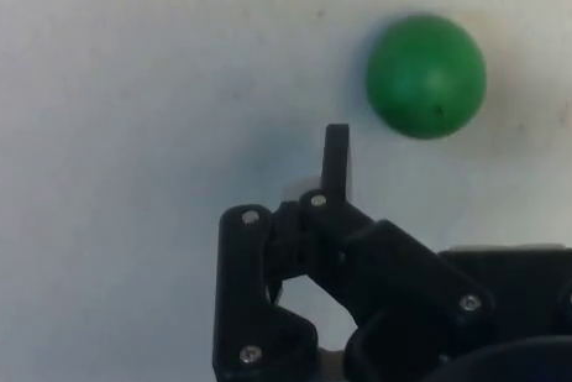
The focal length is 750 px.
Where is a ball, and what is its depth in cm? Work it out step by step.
Position in the image: (426, 73)
Opposite edges: (425, 15), (425, 139)
Apparent span = 139 - 15 = 124 px
True span ≈ 4.5 cm
Depth = focal length × true span / apparent span = 750 × 4.5 / 124 = 27.2 cm
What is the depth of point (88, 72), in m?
0.293
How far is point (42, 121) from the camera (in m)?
0.306
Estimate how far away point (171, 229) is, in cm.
34.6
